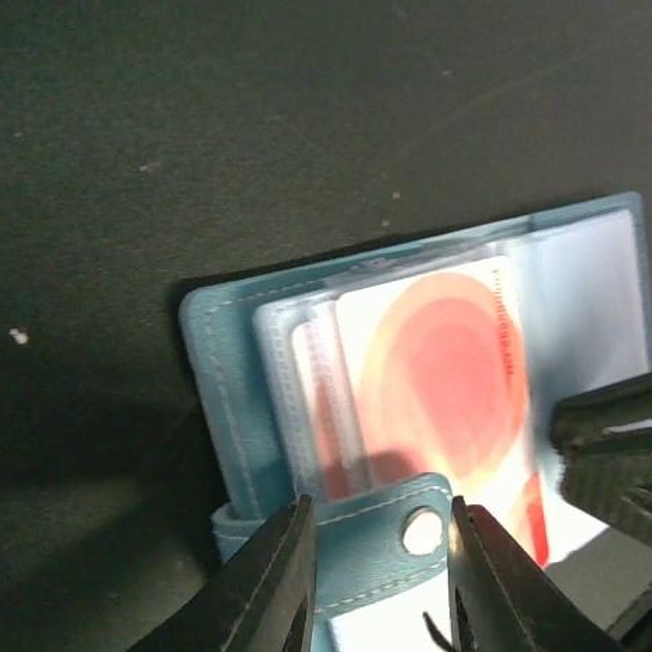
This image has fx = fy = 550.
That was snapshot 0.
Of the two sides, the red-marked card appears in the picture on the right.
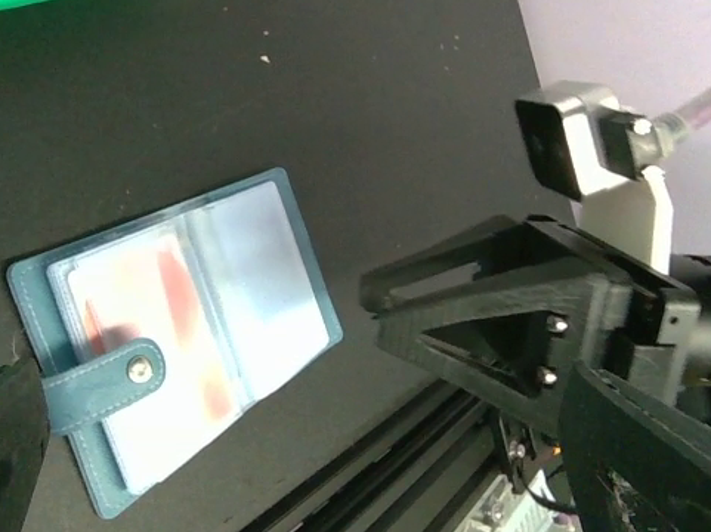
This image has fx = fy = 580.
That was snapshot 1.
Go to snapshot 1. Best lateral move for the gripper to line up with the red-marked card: left.
